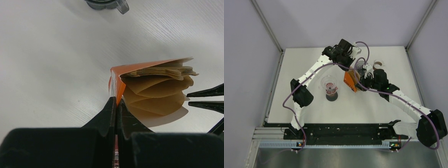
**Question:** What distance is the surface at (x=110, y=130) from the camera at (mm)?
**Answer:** around 74mm

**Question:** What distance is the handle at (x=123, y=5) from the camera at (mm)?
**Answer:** around 239mm

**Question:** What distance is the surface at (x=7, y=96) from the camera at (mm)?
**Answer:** around 349mm

